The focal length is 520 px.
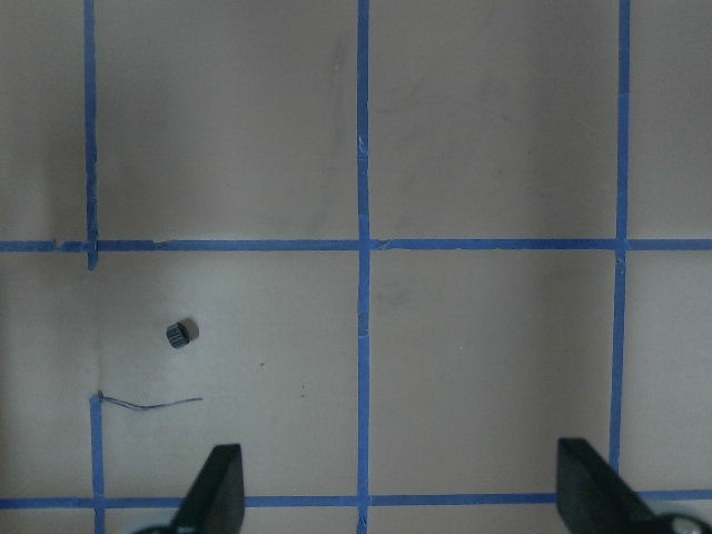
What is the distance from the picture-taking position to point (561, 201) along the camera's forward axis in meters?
0.476

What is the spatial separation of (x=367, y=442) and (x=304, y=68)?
0.348 metres

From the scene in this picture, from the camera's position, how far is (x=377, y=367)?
480 millimetres

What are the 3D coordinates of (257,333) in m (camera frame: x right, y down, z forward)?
(-0.093, 0.061, 0.477)

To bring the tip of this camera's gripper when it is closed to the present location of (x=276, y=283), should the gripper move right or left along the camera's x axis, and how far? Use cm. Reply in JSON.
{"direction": "left", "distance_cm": 8.7}

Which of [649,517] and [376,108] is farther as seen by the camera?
[376,108]

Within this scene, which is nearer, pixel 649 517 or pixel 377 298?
pixel 649 517

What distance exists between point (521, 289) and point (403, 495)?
0.222m

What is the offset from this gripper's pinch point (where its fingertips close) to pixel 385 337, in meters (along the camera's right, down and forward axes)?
(0.013, 0.008, 0.319)

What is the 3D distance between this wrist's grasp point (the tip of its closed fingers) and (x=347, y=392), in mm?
327

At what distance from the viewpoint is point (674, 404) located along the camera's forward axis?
1.599ft

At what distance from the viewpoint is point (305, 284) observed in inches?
18.72

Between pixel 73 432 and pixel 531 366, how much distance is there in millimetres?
429

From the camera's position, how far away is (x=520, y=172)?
474 mm

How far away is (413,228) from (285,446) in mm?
235

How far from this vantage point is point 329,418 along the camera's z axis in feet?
1.580

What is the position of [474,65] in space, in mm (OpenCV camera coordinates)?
(105, -183, 468)

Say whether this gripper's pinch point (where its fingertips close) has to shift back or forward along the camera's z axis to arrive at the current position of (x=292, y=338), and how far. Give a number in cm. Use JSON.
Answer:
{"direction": "forward", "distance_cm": 31.7}

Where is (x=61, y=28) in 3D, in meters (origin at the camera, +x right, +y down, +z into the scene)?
(-0.265, -0.214, 0.460)

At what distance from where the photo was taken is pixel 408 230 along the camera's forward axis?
0.475 m

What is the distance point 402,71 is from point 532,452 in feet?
1.223

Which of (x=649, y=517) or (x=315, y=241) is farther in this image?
(x=315, y=241)

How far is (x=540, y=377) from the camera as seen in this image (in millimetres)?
484

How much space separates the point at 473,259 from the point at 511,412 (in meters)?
0.148

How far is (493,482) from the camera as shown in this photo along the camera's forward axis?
0.487 m
